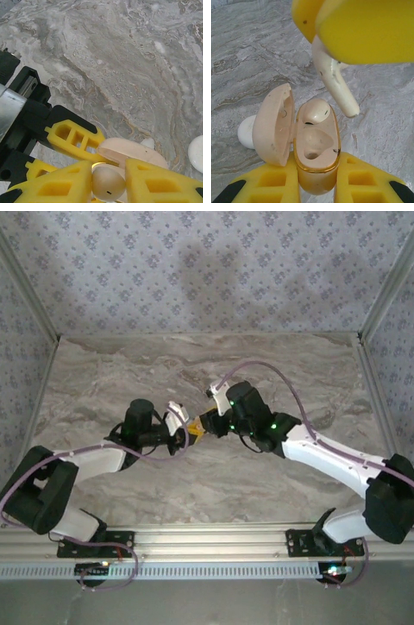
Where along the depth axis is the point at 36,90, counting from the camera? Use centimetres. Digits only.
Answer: 16.6
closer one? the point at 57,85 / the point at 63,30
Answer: point at 57,85
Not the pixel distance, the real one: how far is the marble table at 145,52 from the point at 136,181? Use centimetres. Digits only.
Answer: 30.8
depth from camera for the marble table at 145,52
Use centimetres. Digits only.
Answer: 34.5
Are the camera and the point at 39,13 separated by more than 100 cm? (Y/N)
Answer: N
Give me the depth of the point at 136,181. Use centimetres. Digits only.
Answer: 6.9
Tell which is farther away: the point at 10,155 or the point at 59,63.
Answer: point at 59,63
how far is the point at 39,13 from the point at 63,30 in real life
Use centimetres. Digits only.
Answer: 11.5
